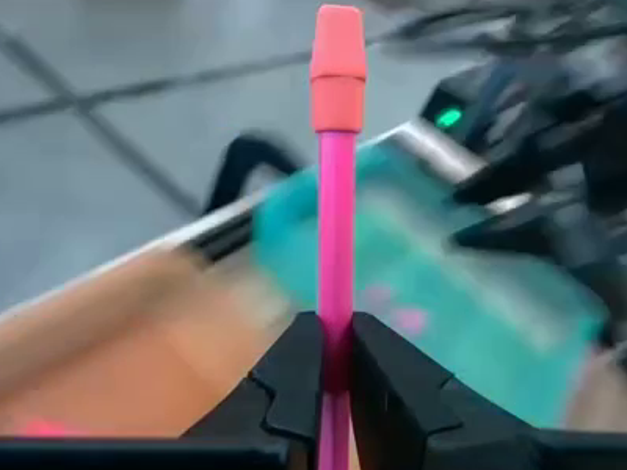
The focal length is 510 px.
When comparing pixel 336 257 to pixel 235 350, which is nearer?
pixel 336 257

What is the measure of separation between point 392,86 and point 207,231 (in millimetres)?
2567

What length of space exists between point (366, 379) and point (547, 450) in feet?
0.15

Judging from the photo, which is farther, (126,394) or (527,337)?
(527,337)

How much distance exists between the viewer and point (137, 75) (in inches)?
84.48

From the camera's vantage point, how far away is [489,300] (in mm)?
485

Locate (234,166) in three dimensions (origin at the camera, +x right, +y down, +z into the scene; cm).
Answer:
(-7.4, -6.3, 47.4)

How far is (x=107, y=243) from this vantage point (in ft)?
4.74

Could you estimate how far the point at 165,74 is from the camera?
2229 millimetres

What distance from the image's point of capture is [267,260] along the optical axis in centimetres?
40.5

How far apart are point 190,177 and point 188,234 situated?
4.793 feet

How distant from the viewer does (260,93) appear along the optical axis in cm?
240.8

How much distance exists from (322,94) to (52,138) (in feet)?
6.01

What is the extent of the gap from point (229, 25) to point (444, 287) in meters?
2.71

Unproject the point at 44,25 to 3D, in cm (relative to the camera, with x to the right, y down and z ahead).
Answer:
(-117.3, -91.2, 217.6)

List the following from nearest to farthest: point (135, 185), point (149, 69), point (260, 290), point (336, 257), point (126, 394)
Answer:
point (336, 257) < point (126, 394) < point (260, 290) < point (135, 185) < point (149, 69)

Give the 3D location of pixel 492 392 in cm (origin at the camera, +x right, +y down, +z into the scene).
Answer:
(14.1, 12.4, 40.1)

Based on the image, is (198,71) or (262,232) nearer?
(262,232)

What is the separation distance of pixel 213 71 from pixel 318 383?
2.51m

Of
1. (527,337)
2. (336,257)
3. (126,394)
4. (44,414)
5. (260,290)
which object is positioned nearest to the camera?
(336,257)

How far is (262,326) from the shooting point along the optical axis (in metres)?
0.36

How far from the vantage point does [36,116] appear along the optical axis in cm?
172.4

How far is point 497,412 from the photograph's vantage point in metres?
0.07
